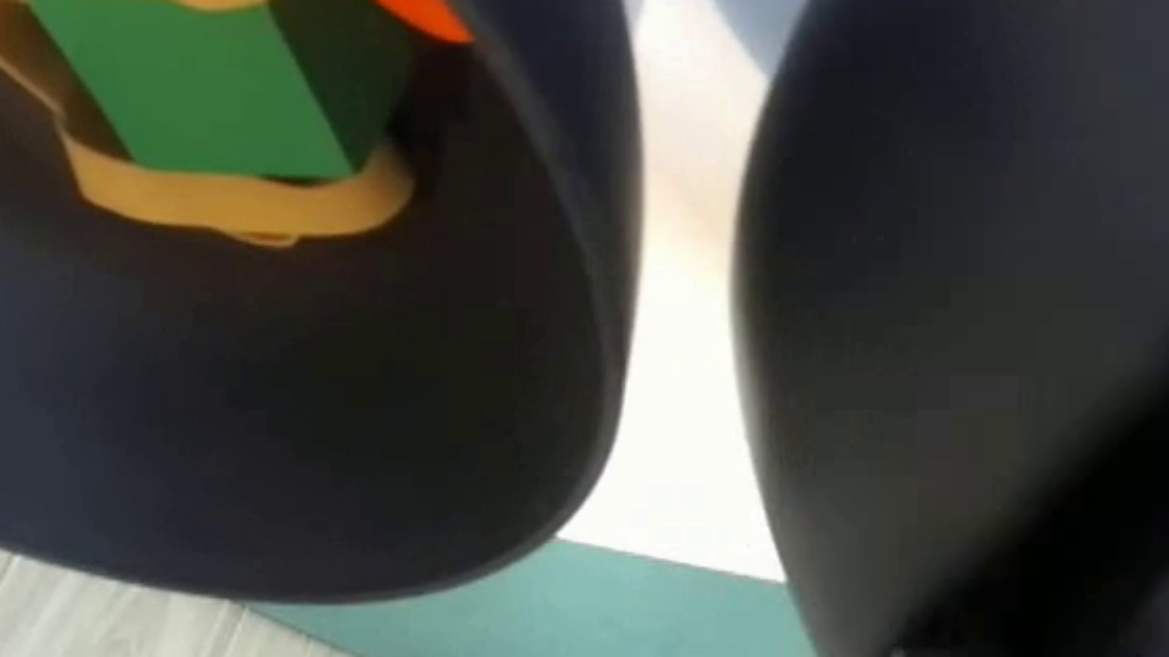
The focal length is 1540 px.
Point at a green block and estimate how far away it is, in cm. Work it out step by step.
Location: (254, 89)
Endpoints: (86, 89), (412, 63)
Size in the image = sqrt((412 - 86)^2 + (89 - 63)^2) = 327 px
Actual size: about 4.3 cm
Distance from the camera = focal length * actual size / size in the image = 1540 * 4.3 / 327 = 20.3 cm
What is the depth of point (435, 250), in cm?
22.2
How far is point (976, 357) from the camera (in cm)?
11.2
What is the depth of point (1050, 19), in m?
0.10
